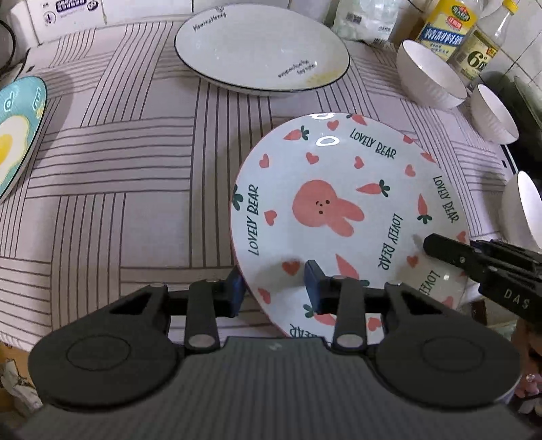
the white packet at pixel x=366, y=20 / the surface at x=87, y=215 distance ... 0.416 metres
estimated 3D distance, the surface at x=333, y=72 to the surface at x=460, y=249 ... 0.212 metres
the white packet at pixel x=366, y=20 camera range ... 0.271 metres
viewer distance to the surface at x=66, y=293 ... 0.141 metres
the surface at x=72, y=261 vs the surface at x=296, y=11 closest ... the surface at x=72, y=261
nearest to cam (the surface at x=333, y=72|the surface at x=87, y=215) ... the surface at x=87, y=215
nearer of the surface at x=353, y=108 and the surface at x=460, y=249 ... the surface at x=460, y=249
